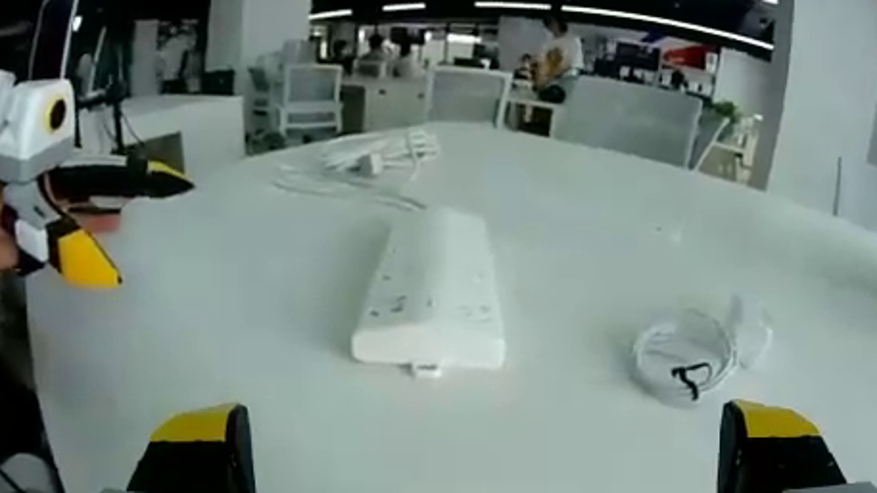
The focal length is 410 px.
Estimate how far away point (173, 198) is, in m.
0.465
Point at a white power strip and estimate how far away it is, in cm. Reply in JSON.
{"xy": [432, 290], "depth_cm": 26.1}
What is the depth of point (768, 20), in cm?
326.3
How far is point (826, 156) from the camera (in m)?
1.890
